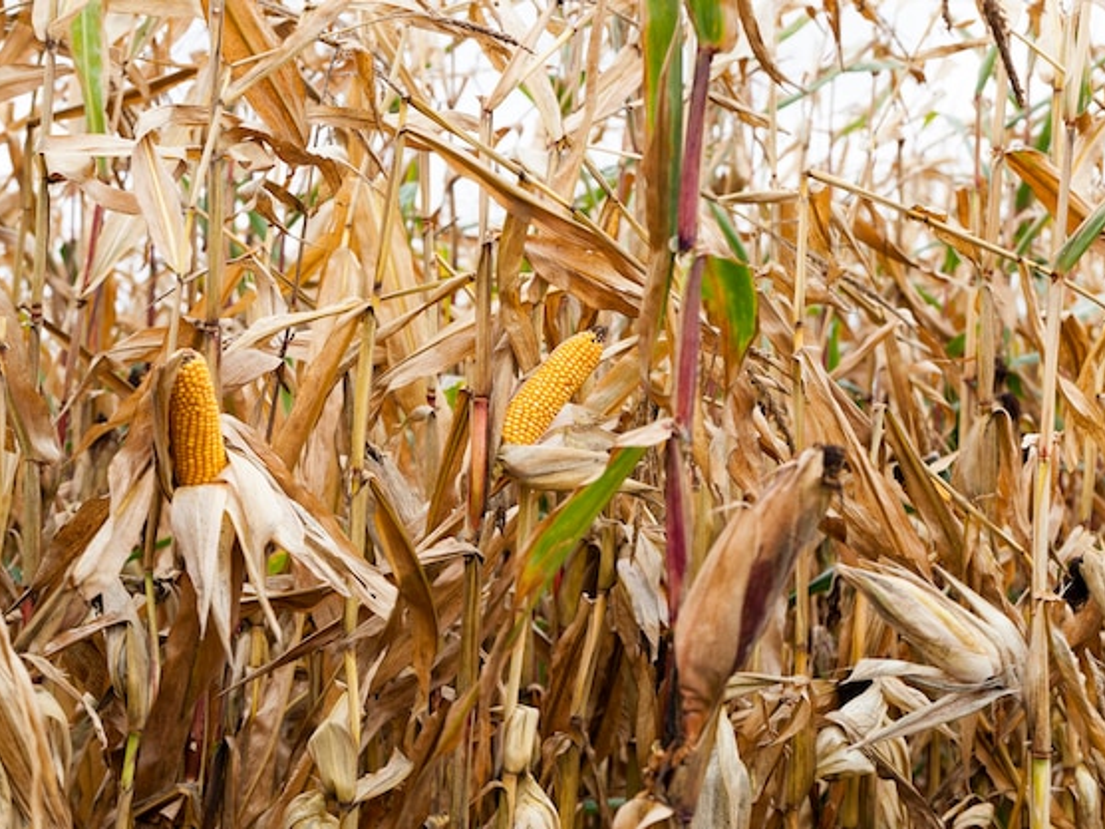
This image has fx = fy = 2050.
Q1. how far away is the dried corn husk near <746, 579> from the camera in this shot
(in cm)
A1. It's roughly 172.6 cm from the lens.

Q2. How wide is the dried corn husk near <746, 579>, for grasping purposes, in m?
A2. 0.069 m, roughly.

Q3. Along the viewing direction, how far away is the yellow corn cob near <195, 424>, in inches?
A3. That's 78.0 in.

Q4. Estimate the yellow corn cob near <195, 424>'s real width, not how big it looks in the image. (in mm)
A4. Best guess: 48 mm.

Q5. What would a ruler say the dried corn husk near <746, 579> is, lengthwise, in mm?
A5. 269 mm end to end.

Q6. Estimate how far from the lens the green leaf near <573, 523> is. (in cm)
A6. 190.3 cm from the camera.

